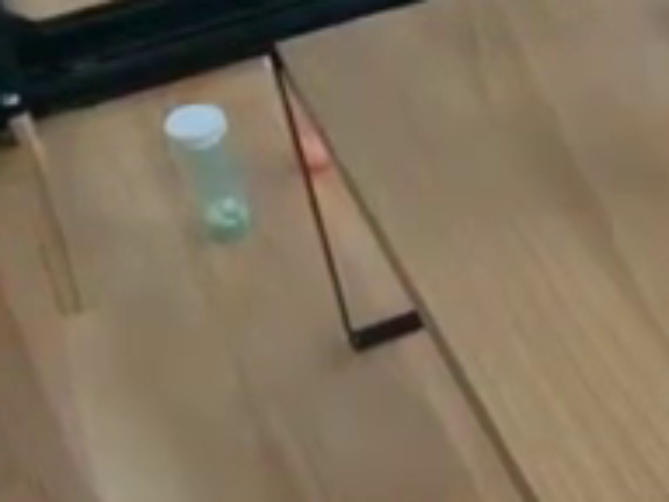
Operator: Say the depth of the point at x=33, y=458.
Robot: about 49.2 centimetres
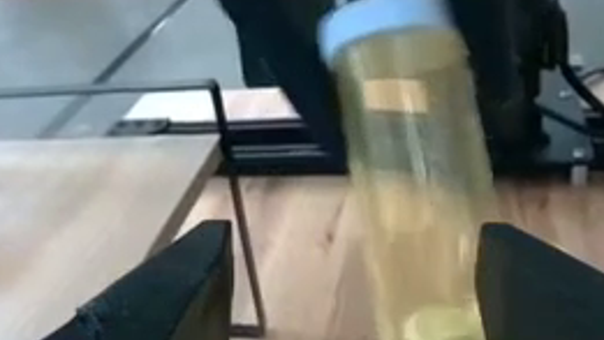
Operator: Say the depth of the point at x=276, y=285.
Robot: about 52.4 centimetres
